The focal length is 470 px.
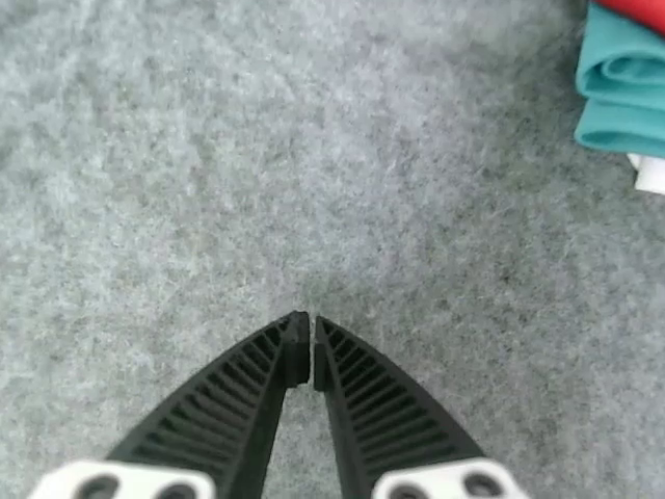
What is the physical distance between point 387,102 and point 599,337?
9.4 centimetres

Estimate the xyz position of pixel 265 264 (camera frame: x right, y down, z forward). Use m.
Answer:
(-0.023, 0.004, 0.138)

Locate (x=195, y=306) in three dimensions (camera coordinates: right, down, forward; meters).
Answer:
(-0.042, 0.016, 0.136)

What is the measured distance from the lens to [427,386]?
0.14 m

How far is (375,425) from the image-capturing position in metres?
0.09

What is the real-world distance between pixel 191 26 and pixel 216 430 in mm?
118

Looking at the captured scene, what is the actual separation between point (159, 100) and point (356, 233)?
0.234 feet

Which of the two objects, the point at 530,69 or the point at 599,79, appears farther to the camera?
the point at 530,69

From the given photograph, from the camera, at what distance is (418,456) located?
8.3cm

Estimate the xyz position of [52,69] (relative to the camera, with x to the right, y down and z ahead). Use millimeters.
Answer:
(-87, -54, 141)

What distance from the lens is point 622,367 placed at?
13.8cm

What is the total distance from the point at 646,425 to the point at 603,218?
0.203 ft

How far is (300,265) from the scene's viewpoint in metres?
0.14

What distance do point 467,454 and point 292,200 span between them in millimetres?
84

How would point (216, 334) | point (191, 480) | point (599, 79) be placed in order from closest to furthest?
point (191, 480), point (599, 79), point (216, 334)

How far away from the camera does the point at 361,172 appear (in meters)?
0.14

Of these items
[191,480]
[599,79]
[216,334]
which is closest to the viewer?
[191,480]

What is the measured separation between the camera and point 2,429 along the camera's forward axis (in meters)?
0.13

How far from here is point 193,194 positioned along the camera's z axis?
5.46 inches

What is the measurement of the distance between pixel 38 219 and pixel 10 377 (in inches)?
1.79

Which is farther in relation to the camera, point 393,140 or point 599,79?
point 393,140

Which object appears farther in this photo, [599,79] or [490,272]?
[490,272]

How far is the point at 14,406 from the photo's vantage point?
132 mm
